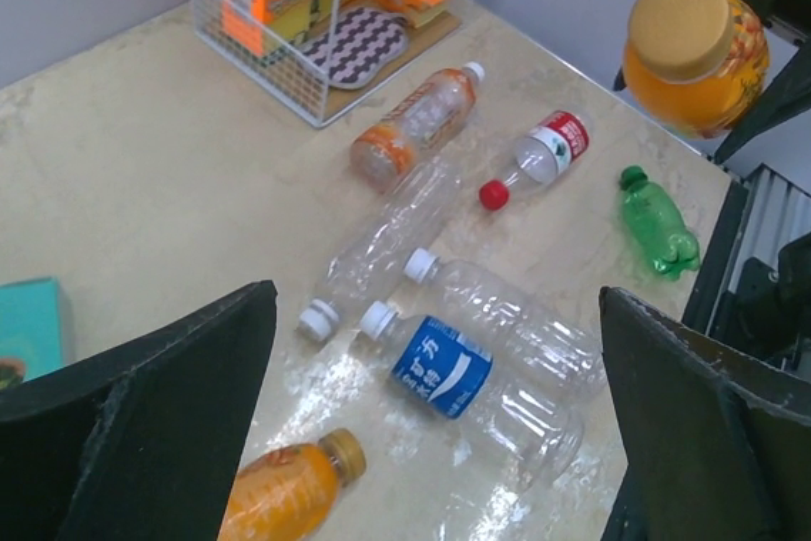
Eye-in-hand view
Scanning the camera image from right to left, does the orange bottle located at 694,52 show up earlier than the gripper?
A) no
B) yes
B
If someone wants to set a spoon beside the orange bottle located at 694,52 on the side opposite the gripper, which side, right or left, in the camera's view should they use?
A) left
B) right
B
